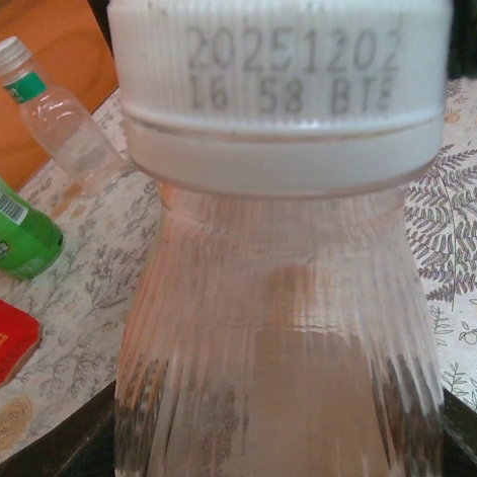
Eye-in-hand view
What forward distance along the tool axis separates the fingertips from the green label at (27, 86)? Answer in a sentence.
To be level with the green label at (27, 86), the gripper must still advance 32.5 cm.
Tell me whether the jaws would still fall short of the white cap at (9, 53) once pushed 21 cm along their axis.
yes
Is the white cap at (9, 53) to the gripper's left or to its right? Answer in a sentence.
From the hand's current position, the white cap at (9, 53) is to the left.
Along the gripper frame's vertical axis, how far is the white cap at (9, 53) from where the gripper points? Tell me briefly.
It's 6.8 cm up.
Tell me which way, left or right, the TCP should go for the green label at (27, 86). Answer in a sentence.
To grasp the green label at (27, 86), the jaws have to slide left.
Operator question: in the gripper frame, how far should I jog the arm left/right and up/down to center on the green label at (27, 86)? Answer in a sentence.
Move the gripper 23.1 cm to the left and 4.0 cm up.
